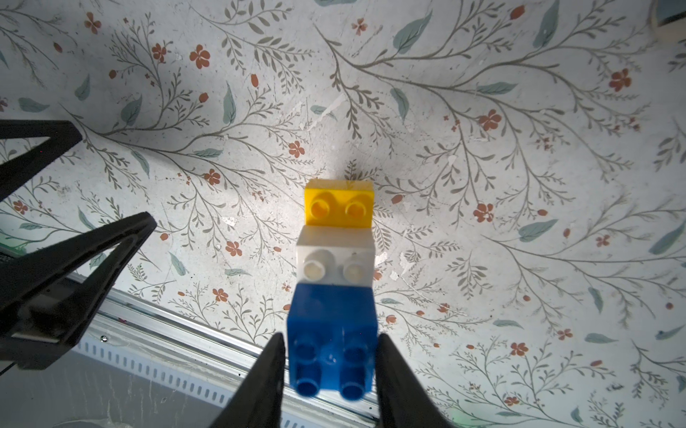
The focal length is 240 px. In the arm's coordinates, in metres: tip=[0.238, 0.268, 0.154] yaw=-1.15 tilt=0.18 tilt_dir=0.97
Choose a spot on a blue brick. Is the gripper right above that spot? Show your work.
Blue brick: pixel (327, 355)
Spot straight below the gripper: (334, 346)
Error right in the image: about -0.002 m
Error up in the image: about 0.004 m
Image right, in the arm's axes = (cos(yaw), sin(yaw)) = (cos(-1.15), sin(-1.15)) = (0.408, -0.913)
Image up, in the arm's axes = (-sin(yaw), cos(yaw)) = (0.913, 0.408)
Move = error right * image right + error up * image up = -0.002 * (0.408, -0.913) + 0.004 * (0.913, 0.408) = (0.003, 0.003) m
New position = tip + move = (0.238, 0.268) + (0.003, 0.003) = (0.241, 0.271) m
Distance to move = sqrt(0.003^2 + 0.003^2) = 0.004 m
Lined up (within 0.02 m)? 0.004 < 0.02, so yes
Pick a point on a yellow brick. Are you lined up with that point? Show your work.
Yellow brick: pixel (339, 201)
Spot straight below the gripper: (334, 346)
Error right in the image: about -0.002 m
Error up in the image: about 0.046 m
Image right, in the arm's axes = (cos(yaw), sin(yaw)) = (cos(-1.15), sin(-1.15)) = (0.408, -0.913)
Image up, in the arm's axes = (-sin(yaw), cos(yaw)) = (0.913, 0.408)
Move = error right * image right + error up * image up = -0.002 * (0.408, -0.913) + 0.046 * (0.913, 0.408) = (0.041, 0.021) m
New position = tip + move = (0.238, 0.268) + (0.041, 0.021) = (0.279, 0.289) m
Distance to move = sqrt(0.041^2 + 0.021^2) = 0.046 m
Lined up (within 0.02 m)? 0.046 >= 0.02, so no
